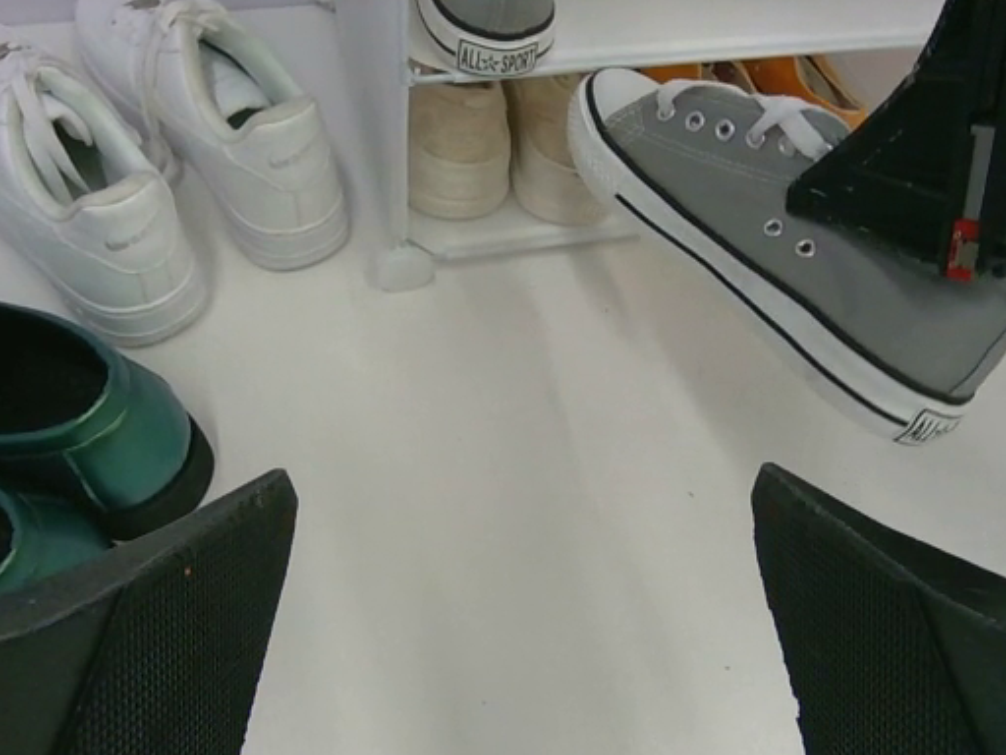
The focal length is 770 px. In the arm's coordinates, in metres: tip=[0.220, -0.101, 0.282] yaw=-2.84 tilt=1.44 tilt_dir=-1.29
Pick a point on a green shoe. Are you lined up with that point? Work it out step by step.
Green shoe: pixel (0, 392)
Going straight down, the gripper lands at: (448, 717)
Error right in the picture ≈ -0.229 m
Error up in the picture ≈ 0.134 m
Picture right, in the arm's axes = (cos(yaw), sin(yaw)) = (cos(-2.84), sin(-2.84)) = (-0.955, -0.297)
Picture up, in the arm's axes = (-sin(yaw), cos(yaw)) = (0.297, -0.955)
Move = error right * picture right + error up * picture up = -0.229 * (-0.955, -0.297) + 0.134 * (0.297, -0.955) = (0.258, -0.060) m
Target = tip + move = (0.220, -0.101) + (0.258, -0.060) = (0.478, -0.161) m
Length of the move = sqrt(0.258^2 + (-0.060)^2) = 0.265 m
Lined up (within 0.02 m)? 0.265 >= 0.02, so no
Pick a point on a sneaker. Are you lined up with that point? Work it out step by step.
Sneaker: pixel (207, 87)
Going straight down, the gripper lands at: (448, 717)
Error right in the picture ≈ -0.167 m
Error up in the picture ≈ 0.337 m
Picture right, in the arm's axes = (cos(yaw), sin(yaw)) = (cos(-2.84), sin(-2.84)) = (-0.955, -0.297)
Picture up, in the arm's axes = (-sin(yaw), cos(yaw)) = (0.297, -0.955)
Move = error right * picture right + error up * picture up = -0.167 * (-0.955, -0.297) + 0.337 * (0.297, -0.955) = (0.260, -0.272) m
Target = tip + move = (0.220, -0.101) + (0.260, -0.272) = (0.480, -0.373) m
Length of the move = sqrt(0.260^2 + (-0.272)^2) = 0.376 m
Lined up (within 0.02 m)? 0.376 >= 0.02, so no
